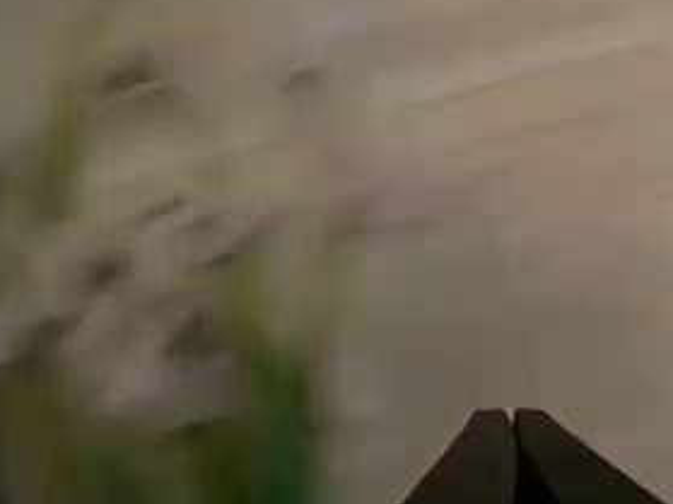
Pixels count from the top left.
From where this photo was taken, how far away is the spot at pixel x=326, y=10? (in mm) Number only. 211
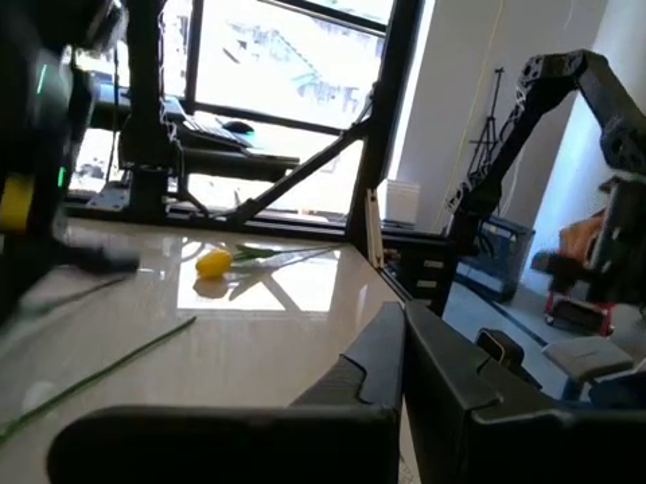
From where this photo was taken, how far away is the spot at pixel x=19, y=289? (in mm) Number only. 327
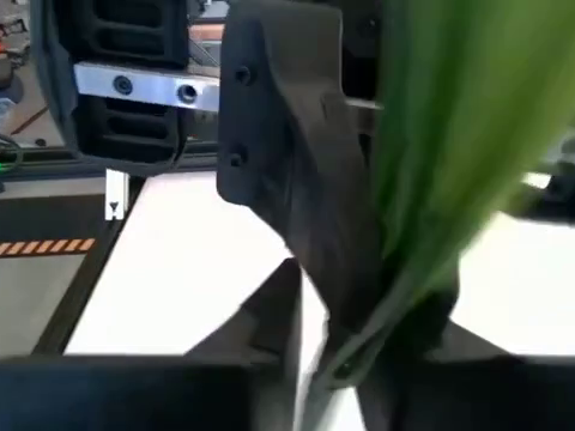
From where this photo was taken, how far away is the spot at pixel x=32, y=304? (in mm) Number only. 1373
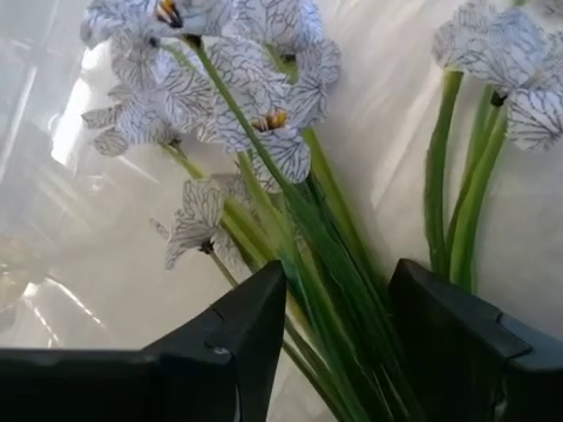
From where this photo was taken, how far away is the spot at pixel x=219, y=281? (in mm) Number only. 138
